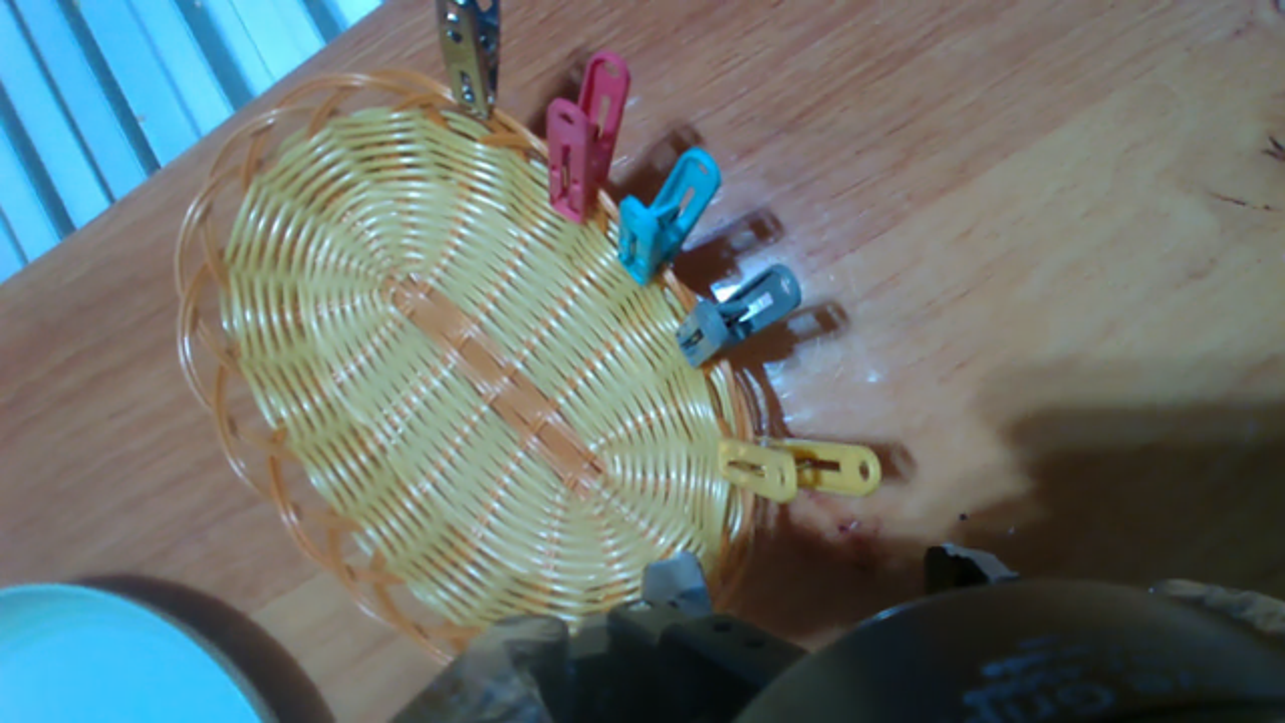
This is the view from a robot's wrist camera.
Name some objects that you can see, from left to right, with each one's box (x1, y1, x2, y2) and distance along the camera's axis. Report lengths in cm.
1. light blue bowl: [0, 584, 273, 723], 35.2 cm
2. yellow wicker basket: [177, 72, 755, 655], 31.4 cm
3. gray clothespin: [436, 0, 500, 118], 24.2 cm
4. pink clothespin: [546, 52, 630, 223], 23.8 cm
5. blue clothespin: [618, 149, 721, 285], 23.0 cm
6. blue clothespin: [677, 265, 801, 368], 22.2 cm
7. yellow clothespin: [719, 438, 881, 502], 22.0 cm

